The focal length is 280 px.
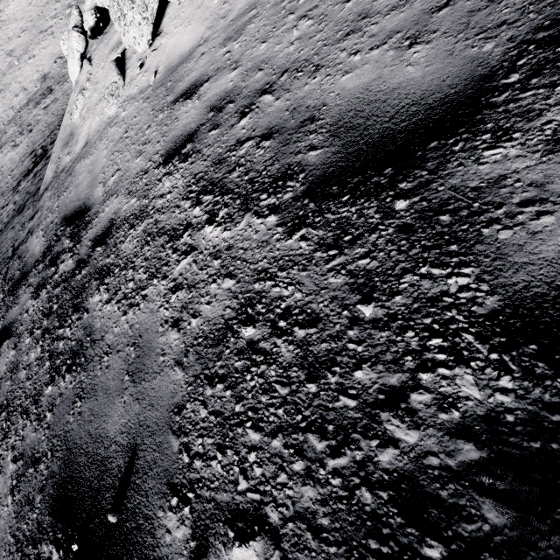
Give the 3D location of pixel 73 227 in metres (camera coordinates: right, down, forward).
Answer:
(-2.90, -0.73, 3.94)

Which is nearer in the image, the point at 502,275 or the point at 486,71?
the point at 502,275

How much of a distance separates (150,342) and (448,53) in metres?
2.45

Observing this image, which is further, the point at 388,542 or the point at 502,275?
the point at 502,275

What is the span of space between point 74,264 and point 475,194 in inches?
156

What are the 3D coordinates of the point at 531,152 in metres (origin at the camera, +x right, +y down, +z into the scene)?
(0.96, -0.48, 1.07)

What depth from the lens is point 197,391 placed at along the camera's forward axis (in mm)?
1503

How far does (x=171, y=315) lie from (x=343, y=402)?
131 centimetres

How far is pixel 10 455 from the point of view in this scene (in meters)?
2.37

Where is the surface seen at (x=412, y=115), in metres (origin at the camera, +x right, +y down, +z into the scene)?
(0.68, -0.84, 1.44)

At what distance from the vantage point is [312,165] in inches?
66.1

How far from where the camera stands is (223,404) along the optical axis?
4.51ft

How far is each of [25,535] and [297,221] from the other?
8.71ft

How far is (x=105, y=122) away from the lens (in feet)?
17.4

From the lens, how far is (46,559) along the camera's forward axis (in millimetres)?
1619

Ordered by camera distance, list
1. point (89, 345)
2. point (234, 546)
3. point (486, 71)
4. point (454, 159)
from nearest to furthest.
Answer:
point (234, 546) < point (454, 159) < point (486, 71) < point (89, 345)

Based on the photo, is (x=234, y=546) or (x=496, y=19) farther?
(x=496, y=19)

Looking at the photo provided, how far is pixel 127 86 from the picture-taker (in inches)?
191

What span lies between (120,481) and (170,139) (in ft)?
10.0

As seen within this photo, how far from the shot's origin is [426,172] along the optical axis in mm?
1264

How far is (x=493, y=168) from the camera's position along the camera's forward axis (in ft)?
3.67

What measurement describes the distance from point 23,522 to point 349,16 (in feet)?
14.1

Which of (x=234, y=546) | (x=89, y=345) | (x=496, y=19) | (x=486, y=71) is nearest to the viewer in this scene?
(x=234, y=546)
